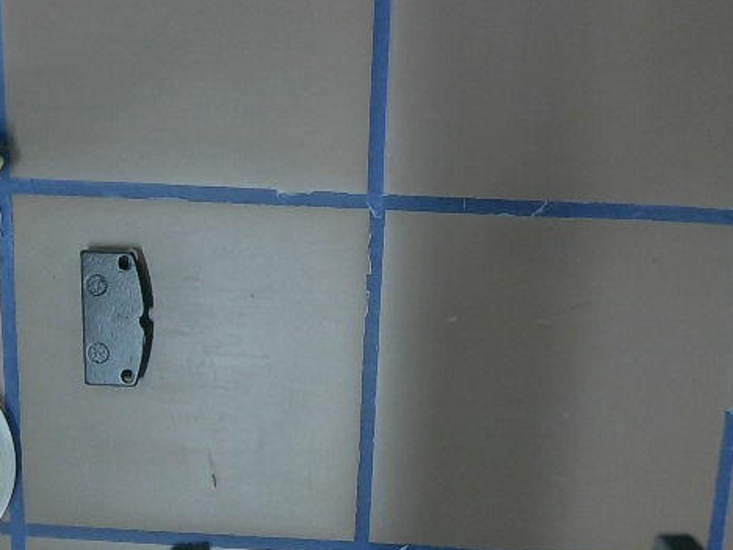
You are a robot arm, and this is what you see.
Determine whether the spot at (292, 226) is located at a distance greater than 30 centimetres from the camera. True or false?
true
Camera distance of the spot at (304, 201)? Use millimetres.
Roughly 463 millimetres.
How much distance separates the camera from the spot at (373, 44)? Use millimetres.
Approximately 450 millimetres.
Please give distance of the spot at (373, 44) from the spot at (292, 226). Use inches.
It comes to 4.8 inches.
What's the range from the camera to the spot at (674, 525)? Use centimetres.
It's roughly 48.2 centimetres from the lens.
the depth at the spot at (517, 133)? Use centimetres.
Somewhere near 45.4 centimetres.
